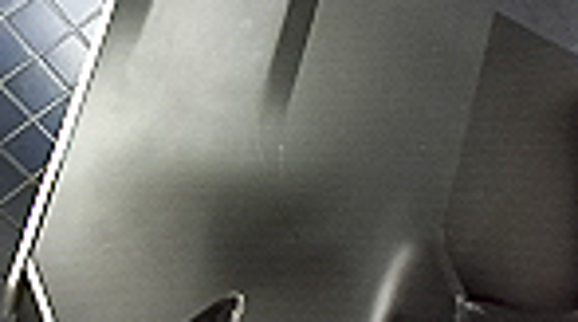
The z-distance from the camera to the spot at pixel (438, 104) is 23.2 cm.
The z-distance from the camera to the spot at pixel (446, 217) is 26.9 cm.
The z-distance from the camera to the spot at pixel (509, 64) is 31.0 cm.
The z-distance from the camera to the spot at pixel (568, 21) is 62.2 cm.
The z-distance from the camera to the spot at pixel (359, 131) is 21.5 cm.
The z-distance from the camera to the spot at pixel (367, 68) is 21.8 cm.
